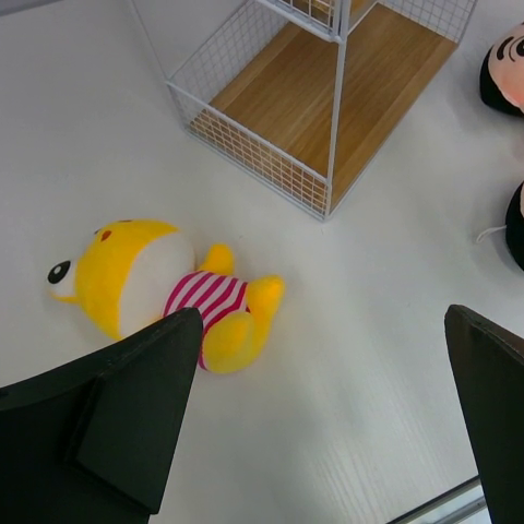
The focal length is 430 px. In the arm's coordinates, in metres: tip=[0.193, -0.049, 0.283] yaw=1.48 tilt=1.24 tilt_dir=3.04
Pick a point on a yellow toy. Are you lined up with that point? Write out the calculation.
Yellow toy: pixel (134, 275)
Spot straight below the gripper: (316, 385)
Error right in the picture ≈ -0.149 m
Error up in the picture ≈ 0.077 m
Picture right, in the arm's axes = (cos(yaw), sin(yaw)) = (cos(1.48), sin(1.48)) = (0.091, 0.996)
Picture up, in the arm's axes = (-sin(yaw), cos(yaw)) = (-0.996, 0.091)
Move = error right * picture right + error up * picture up = -0.149 * (0.091, 0.996) + 0.077 * (-0.996, 0.091) = (-0.090, -0.141) m
New position = tip + move = (0.193, -0.049) + (-0.090, -0.141) = (0.103, -0.190) m
Distance to move = sqrt((-0.090)^2 + (-0.141)^2) = 0.167 m
Lined up (within 0.02 m)? 0.167 >= 0.02, so no
